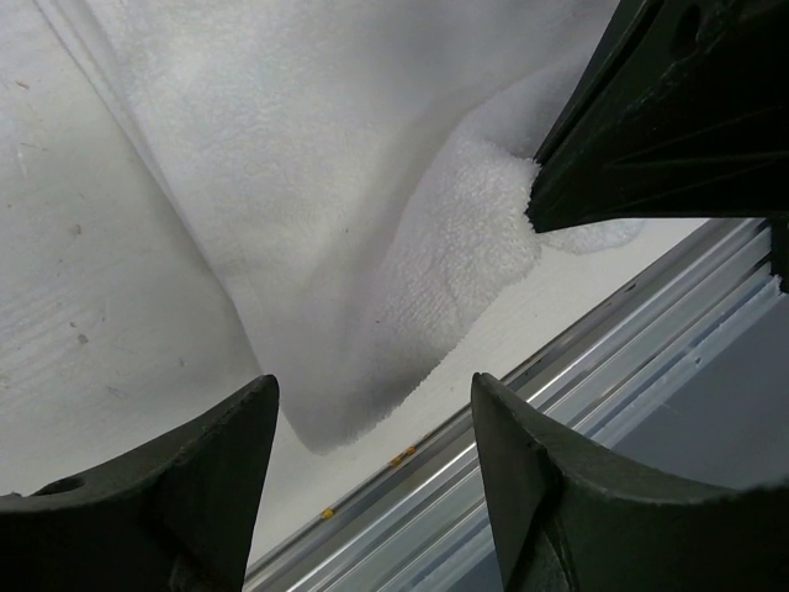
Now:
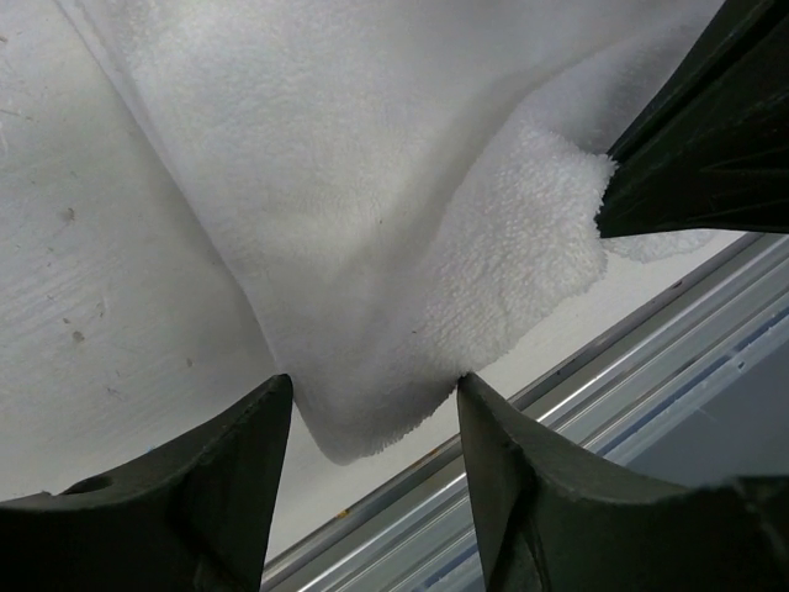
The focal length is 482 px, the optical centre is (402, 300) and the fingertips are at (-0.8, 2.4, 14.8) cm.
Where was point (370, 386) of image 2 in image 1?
[344, 372]
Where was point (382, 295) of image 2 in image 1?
[350, 294]
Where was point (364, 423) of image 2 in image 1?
[340, 414]
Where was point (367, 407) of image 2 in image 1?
[343, 398]
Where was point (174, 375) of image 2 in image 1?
[168, 375]
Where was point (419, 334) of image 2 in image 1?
[382, 323]
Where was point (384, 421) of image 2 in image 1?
[357, 410]
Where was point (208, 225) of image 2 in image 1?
[197, 234]
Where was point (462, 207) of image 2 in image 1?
[414, 212]
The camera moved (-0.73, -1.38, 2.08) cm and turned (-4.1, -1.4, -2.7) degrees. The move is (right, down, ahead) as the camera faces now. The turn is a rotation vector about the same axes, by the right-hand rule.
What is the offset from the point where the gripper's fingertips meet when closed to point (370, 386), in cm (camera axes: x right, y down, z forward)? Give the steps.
Same point in image 1: (344, 372)
Lens distortion: small
Without the rotation = (344, 372) rotated by (4.1, 1.4, 2.7) degrees = (354, 334)
Parallax in y = 334 - 386 = -52 px
Pixels from centre = 334 - 300 = 34 px
Depth = (focal length * move down - pixels from centre * move ahead) / parallax = (482 * (-1.38) - 34 * 2.08) / (-52) = (-665.16 - 70.72) / (-52) = -735.88 / (-52) = 14.2 cm
Right of the camera = (x - centre x) * depth / focal length = (370 - 402) * 14.2 / 482 = -0.9 cm
Down from the camera = (y - centre y) * depth / focal length = (386 - 300) * 14.2 / 482 = 2.5 cm
Offset = (right, down, depth) - fingertips = (-0.9, 2.5, 14.2) - (-0.8, 2.4, 14.8) = (-0.1, 0.1, -0.6) cm
Would closing now pinch that exact spot? yes
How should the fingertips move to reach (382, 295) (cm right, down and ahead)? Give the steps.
Same point in image 1: (350, 294)
Lens distortion: small
Without the rotation = (350, 294) rotated by (4.1, 1.4, 2.7) degrees = (363, 257)
Parallax in y = 257 - 295 = -38 px
Pixels from centre = 257 - 300 = -43 px
Depth = (focal length * move down - pixels from centre * move ahead) / parallax = (482 * (-1.38) - (-43) * 2.08) / (-38) = (-665.16 - (-89.44)) / (-38) = -575.72 / (-38) = 15.2 cm
Right of the camera = (x - centre x) * depth / focal length = (382 - 402) * 15.2 / 482 = -0.6 cm
Down from the camera = (y - centre y) * depth / focal length = (295 - 300) * 15.2 / 482 = -0.2 cm
Offset = (right, down, depth) - fingertips = (-0.6, -0.2, 15.2) - (-0.8, 2.4, 14.8) = (0.2, -2.6, 0.4) cm
Would closing now pinch that exact spot? no
